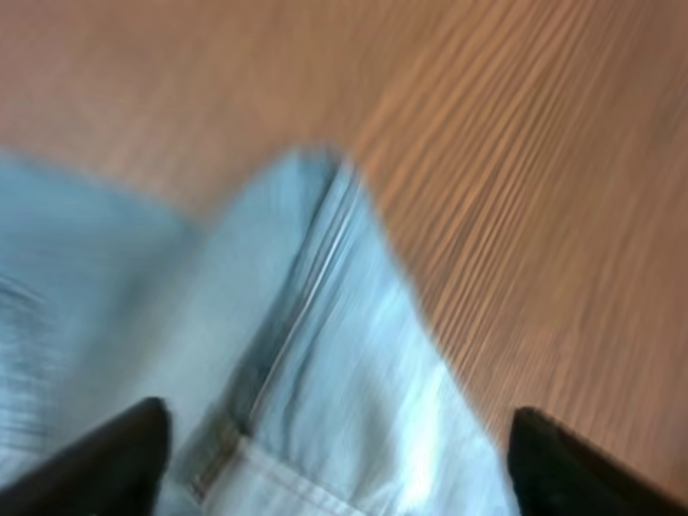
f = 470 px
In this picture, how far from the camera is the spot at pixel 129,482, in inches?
3.1
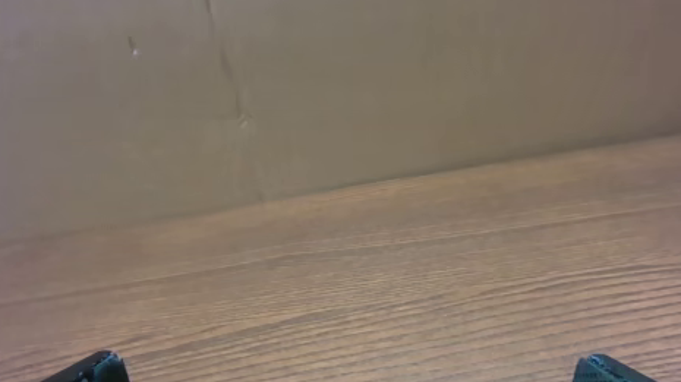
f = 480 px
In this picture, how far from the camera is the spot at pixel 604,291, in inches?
14.4
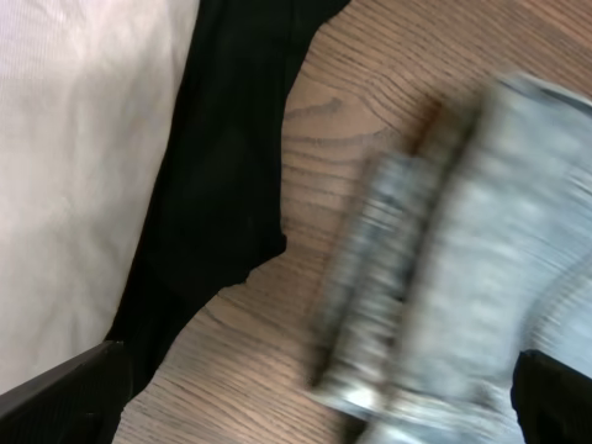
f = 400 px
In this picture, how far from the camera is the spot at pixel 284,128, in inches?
8.3
